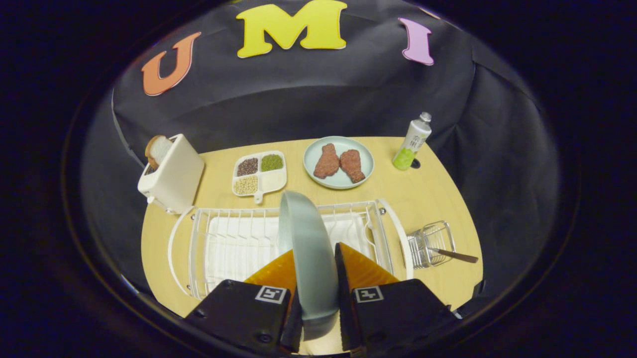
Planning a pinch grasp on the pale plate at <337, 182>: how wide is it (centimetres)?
I'd say 20.9cm.
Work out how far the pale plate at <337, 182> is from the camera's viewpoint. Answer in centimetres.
43.3cm or so.
